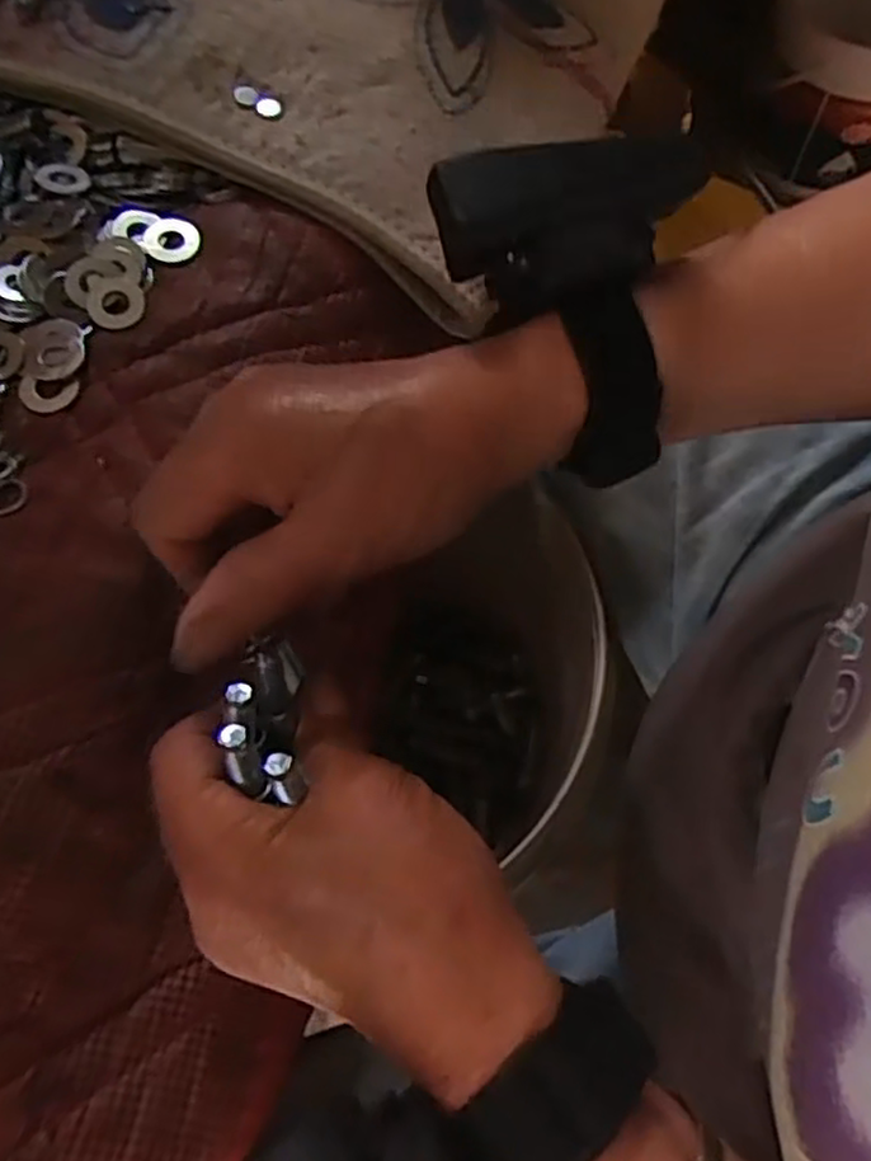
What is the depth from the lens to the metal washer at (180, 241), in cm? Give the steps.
Edge pixels: (137, 242), (201, 242)
Real size across the line of sight ≈ 2.6 cm
Apparent size = 201 − 137 = 64 px
Focal length ≈ 860 px
Distance from the camera = focal length × real size ÷ apparent size = 860 × 2.6 ÷ 64 = 34.9 cm
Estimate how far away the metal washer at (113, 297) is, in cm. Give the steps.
Edge pixels: (85, 302), (146, 302)
Real size across the line of sight ≈ 2.4 cm
Apparent size = 146 − 85 = 61 px
Distance from the camera = focal length × real size ÷ apparent size = 860 × 2.4 ÷ 61 = 33.8 cm
